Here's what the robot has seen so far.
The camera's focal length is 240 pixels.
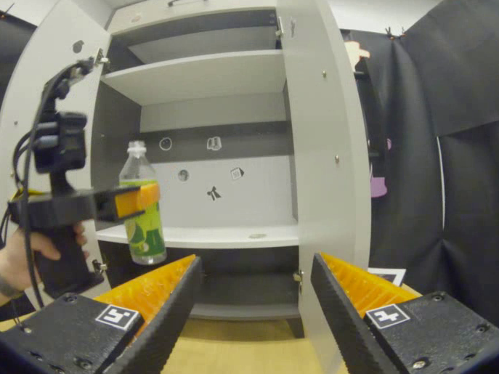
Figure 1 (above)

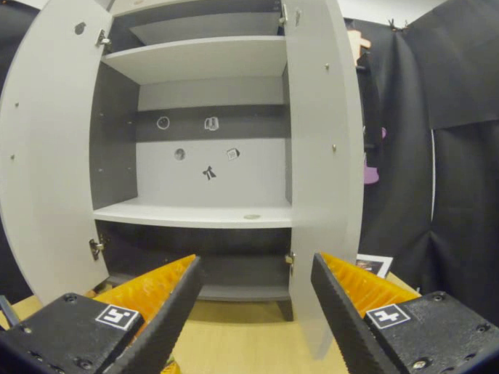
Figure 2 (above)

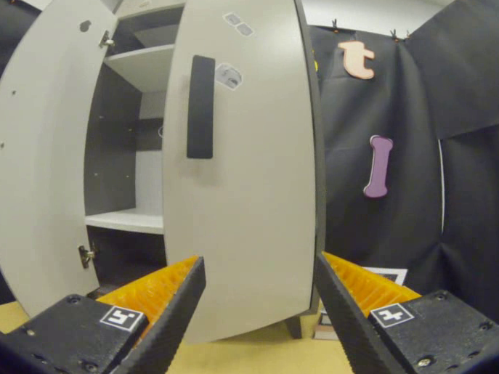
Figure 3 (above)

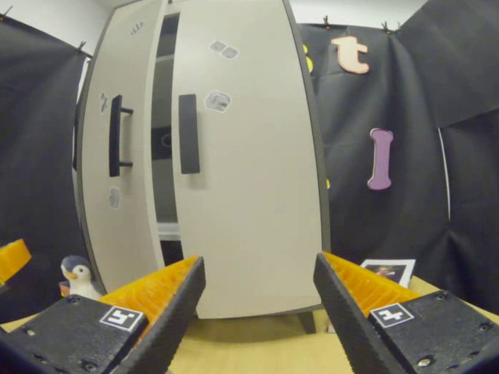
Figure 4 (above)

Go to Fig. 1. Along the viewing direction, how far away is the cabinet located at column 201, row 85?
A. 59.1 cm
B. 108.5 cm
A. 59.1 cm
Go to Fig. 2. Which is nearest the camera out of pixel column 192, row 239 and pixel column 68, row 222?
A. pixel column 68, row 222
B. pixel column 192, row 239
A. pixel column 68, row 222
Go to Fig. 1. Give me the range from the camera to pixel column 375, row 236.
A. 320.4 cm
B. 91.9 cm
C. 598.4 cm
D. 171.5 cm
B. 91.9 cm
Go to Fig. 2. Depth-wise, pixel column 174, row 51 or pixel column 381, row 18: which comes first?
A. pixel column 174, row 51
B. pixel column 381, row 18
A. pixel column 174, row 51
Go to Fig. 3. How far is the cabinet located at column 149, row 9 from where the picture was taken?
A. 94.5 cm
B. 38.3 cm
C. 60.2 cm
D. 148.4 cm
B. 38.3 cm
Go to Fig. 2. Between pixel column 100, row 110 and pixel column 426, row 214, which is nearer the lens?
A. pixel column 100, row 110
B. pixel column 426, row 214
A. pixel column 100, row 110
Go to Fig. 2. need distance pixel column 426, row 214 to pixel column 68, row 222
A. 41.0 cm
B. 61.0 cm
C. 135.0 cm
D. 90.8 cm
C. 135.0 cm
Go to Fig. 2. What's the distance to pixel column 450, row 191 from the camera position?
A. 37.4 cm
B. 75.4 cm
B. 75.4 cm
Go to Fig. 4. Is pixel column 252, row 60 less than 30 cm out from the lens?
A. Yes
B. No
B. No
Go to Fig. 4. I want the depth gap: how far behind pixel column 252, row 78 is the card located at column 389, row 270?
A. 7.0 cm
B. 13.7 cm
B. 13.7 cm
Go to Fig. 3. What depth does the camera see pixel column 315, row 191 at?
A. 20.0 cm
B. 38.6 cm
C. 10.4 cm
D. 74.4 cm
B. 38.6 cm
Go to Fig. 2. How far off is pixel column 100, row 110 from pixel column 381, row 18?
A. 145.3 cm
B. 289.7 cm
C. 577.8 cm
A. 145.3 cm
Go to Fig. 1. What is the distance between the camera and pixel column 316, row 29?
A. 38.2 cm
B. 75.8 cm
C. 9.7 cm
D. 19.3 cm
D. 19.3 cm
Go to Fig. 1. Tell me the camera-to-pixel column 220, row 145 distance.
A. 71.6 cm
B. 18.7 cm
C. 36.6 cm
A. 71.6 cm
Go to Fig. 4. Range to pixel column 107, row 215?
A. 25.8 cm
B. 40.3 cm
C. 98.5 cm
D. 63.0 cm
B. 40.3 cm
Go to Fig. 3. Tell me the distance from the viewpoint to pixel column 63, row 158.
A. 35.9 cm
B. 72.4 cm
A. 35.9 cm
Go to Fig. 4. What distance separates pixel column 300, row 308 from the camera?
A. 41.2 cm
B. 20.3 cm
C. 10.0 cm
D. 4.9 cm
A. 41.2 cm
